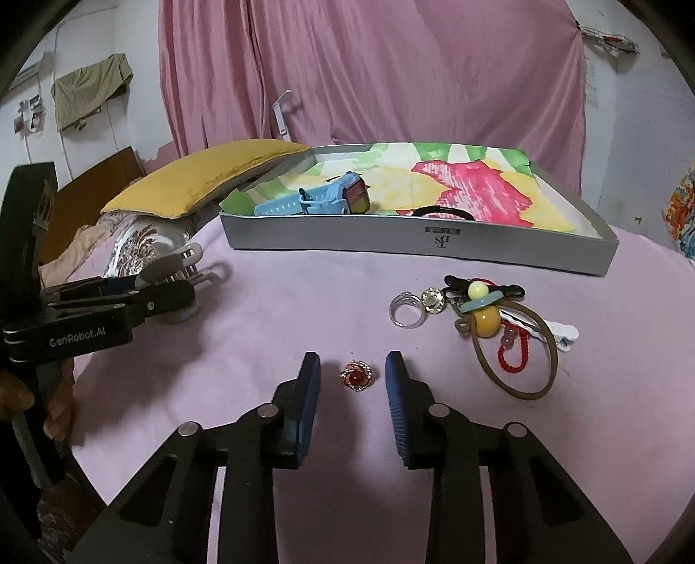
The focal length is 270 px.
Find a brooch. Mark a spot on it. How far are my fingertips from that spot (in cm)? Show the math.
Where the fingertips would meet: pixel (351, 366), depth ~ 12.9 cm
Brooch: pixel (357, 375), depth ~ 12.1 cm
Ahead = object depth - fingertip depth = 12.1 - 12.9 = -0.8 cm
Right of the fingertips ~ 0.3 cm
Down from the fingertips ~ 0.3 cm
Total distance = sqrt(ahead**2 + right**2 + down**2) = sqrt((-0.8)**2 + 0.3**2 + 0.3**2) = 0.9 cm
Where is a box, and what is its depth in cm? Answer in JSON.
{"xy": [417, 245], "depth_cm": 18.2}
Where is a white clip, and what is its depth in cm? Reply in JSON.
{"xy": [563, 336], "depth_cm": 11.4}
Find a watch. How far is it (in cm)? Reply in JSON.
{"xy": [322, 201], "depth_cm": 19.5}
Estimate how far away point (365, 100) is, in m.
1.034
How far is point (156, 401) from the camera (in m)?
0.116
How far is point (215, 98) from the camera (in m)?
1.153
